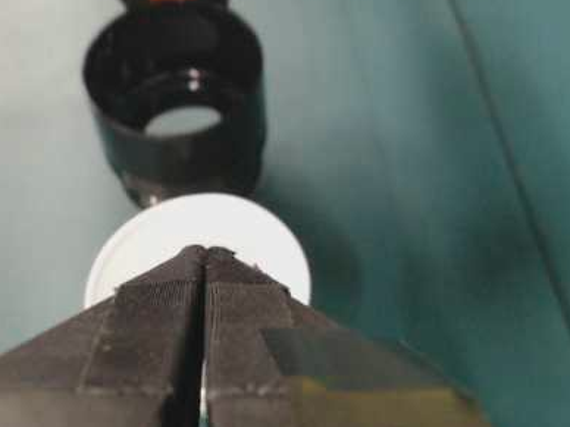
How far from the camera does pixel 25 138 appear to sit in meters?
0.455

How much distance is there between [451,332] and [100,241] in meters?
0.161

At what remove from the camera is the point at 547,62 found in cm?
47.1

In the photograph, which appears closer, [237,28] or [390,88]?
[237,28]

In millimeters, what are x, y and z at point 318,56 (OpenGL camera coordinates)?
(17, 80, -479)

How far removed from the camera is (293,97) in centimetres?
46.3

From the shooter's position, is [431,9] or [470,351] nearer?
[470,351]

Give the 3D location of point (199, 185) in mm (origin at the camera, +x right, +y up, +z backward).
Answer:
(-33, 11, -352)

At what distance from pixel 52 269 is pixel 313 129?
0.141m

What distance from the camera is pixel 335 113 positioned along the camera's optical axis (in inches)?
17.95

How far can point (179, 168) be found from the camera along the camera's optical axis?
0.338m

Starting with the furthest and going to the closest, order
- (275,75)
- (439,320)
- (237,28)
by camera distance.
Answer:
1. (275,75)
2. (439,320)
3. (237,28)

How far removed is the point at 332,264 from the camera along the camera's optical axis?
404 mm

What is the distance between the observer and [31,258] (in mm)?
412

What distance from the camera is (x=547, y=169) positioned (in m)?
0.431

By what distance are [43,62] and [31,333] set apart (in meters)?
0.164

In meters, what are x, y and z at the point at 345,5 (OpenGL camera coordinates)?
(0.032, 0.111, -0.501)

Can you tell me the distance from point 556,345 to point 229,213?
146 millimetres

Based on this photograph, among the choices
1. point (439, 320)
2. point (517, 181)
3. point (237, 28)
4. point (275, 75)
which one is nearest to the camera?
point (237, 28)

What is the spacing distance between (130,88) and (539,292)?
191 mm

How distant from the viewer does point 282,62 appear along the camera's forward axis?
0.478m

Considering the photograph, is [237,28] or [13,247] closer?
[237,28]

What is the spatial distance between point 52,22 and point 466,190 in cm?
24.2
